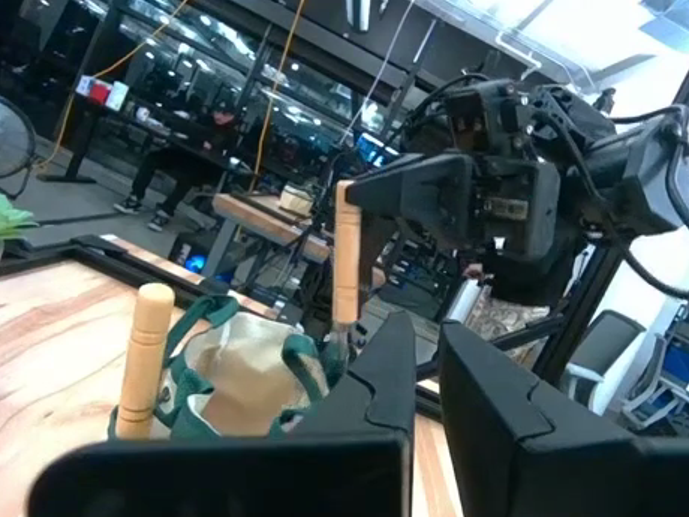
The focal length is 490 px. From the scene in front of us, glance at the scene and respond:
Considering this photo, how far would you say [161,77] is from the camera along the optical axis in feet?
13.41

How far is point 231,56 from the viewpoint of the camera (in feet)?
13.51

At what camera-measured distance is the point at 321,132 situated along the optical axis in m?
4.17

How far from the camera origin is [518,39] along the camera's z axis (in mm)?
3962

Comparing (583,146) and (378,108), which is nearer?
(583,146)

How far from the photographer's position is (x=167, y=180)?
4105 mm

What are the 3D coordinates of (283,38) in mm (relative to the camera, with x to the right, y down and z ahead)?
(-500, -1847, 4127)

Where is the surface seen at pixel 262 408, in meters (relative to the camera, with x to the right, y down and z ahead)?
(-0.068, 0.126, 0.418)

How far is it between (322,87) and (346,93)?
0.21 m

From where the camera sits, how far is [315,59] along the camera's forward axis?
4.15 meters

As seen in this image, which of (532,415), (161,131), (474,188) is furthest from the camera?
(161,131)

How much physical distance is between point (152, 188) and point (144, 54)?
1073 millimetres

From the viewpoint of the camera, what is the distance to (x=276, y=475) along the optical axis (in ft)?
0.12

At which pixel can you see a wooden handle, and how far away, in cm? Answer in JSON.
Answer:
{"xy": [143, 358], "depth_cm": 30.4}

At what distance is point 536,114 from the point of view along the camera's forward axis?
31.1 centimetres

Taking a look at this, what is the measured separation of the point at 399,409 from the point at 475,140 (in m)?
0.28

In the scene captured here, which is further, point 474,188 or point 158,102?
point 158,102

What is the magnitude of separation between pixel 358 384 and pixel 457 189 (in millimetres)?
249
